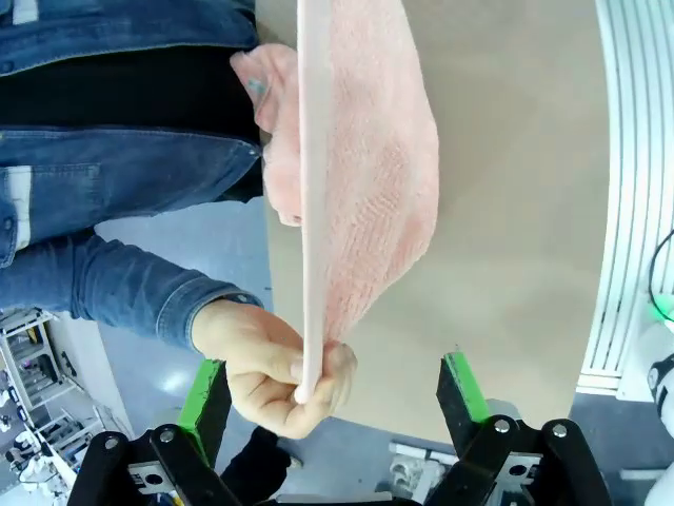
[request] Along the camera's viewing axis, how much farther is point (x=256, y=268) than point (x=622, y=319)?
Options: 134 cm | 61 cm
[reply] 134 cm
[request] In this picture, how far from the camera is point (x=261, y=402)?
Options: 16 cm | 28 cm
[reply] 28 cm
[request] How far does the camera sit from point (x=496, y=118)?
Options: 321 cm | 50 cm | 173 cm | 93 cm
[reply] 50 cm
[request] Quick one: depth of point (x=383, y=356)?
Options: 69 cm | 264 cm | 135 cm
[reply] 69 cm
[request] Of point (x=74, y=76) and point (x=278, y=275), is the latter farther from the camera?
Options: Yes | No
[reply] Yes
